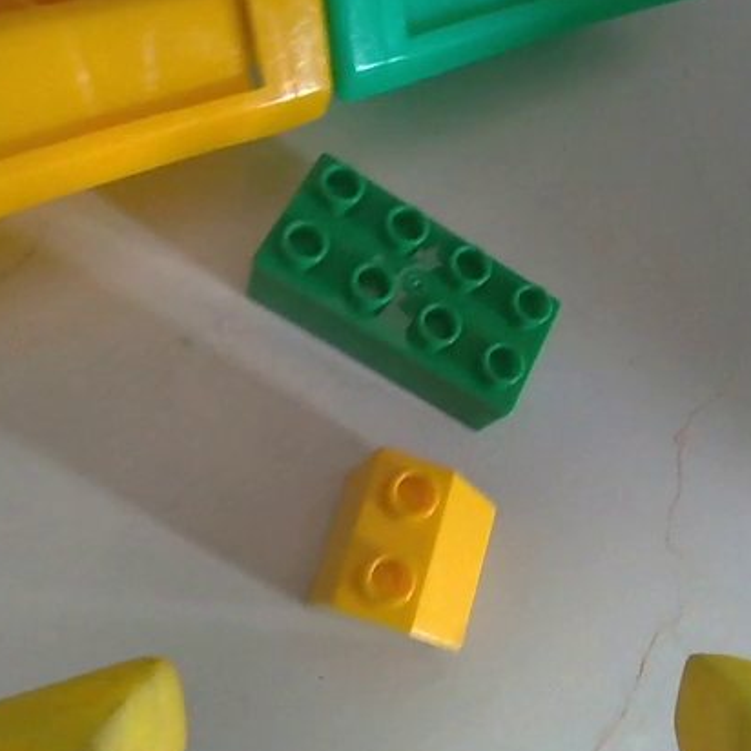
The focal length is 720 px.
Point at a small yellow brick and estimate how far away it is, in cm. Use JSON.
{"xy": [403, 549], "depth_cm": 13.2}
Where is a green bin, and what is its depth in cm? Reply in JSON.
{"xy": [473, 28], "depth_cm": 15.5}
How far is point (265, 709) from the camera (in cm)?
14.6
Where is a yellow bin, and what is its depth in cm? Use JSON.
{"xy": [35, 92], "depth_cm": 11.8}
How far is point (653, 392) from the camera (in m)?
0.191
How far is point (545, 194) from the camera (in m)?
0.194
